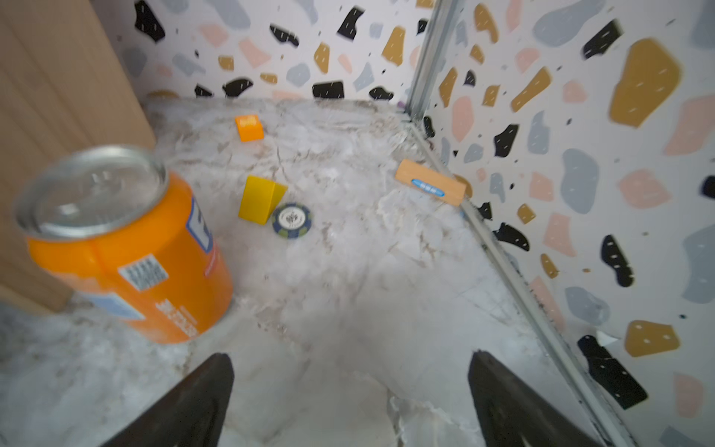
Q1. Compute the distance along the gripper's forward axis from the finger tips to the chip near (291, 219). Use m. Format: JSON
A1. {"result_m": 0.168}

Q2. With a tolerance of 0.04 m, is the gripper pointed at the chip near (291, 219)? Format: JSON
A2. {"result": false}

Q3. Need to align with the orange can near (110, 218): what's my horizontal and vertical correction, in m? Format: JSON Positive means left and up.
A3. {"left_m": 0.103, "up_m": 0.042}

